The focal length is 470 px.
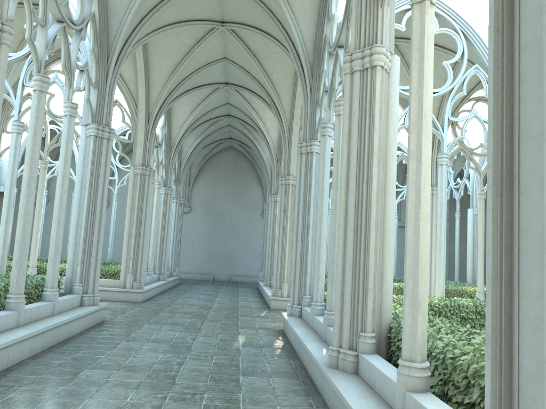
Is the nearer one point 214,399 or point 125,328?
point 214,399

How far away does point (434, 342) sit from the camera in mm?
4304

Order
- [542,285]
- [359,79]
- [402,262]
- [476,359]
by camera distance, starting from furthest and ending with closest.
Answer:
[402,262], [359,79], [476,359], [542,285]

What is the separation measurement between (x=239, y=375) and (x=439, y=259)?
5.87 metres

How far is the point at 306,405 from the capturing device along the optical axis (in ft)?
16.6

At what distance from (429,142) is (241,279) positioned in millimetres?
23538

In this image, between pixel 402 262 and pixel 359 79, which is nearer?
pixel 359 79

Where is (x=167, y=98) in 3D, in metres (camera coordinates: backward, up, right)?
(-14.87, 3.35, -3.33)

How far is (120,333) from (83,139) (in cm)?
409

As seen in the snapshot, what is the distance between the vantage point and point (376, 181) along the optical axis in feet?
17.4

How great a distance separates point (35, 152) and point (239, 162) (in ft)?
68.2

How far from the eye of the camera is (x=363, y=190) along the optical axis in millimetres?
5353

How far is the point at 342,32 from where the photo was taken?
7831 mm

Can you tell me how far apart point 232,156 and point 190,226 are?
186 inches

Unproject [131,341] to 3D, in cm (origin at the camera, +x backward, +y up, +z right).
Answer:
(-801, -232, -240)

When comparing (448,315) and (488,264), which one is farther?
(448,315)

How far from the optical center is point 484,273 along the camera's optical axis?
88.4ft

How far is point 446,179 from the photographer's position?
34.4 feet

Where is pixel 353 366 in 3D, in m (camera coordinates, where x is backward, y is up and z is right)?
(-5.11, -1.75, 0.87)

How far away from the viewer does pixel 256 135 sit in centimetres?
2220

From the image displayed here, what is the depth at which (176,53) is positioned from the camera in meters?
13.7

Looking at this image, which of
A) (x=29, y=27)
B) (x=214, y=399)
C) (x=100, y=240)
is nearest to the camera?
(x=214, y=399)

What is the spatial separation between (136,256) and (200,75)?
626cm
